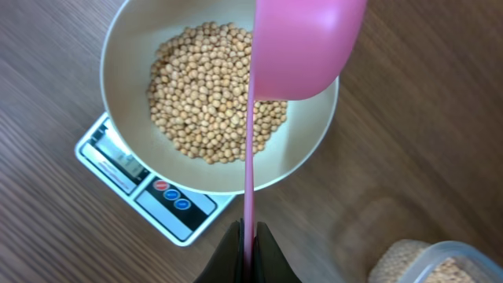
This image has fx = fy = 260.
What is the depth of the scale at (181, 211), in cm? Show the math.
Actual size: about 15.2 cm
Edges: (90, 128), (209, 223)
Size in the image = sqrt((209 - 90)^2 + (223 - 128)^2) = 152 px
Depth = focal length * actual size / size in the image = 260 * 15.2 / 152 = 26.0 cm
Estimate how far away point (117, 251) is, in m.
0.268
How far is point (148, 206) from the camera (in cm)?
25.6
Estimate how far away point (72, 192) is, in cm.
26.3
